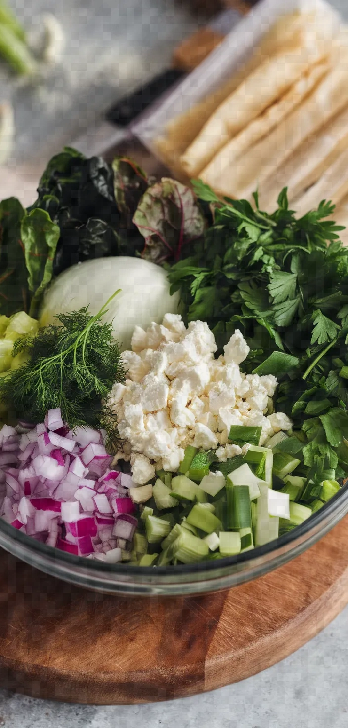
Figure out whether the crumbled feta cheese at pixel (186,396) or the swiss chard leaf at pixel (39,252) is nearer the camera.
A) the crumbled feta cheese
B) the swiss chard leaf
A
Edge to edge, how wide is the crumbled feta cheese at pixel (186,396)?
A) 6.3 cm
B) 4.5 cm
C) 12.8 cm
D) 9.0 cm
D
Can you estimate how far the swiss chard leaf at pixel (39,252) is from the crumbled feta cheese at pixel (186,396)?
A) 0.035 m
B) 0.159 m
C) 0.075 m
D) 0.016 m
B
